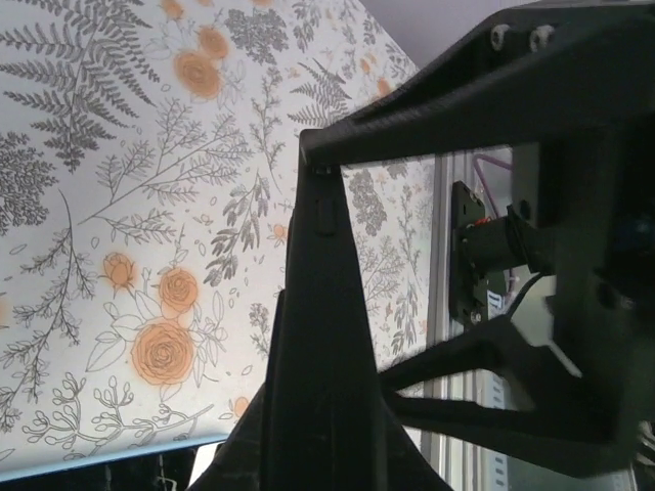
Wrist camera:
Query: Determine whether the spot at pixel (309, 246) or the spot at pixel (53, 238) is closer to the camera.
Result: The spot at pixel (309, 246).
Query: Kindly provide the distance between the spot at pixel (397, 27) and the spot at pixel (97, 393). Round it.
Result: 61 centimeters.
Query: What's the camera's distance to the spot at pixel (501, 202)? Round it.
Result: 71 centimeters.
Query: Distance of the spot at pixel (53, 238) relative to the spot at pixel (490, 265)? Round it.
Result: 46 centimeters.
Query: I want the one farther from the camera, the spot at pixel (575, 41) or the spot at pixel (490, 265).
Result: The spot at pixel (490, 265).
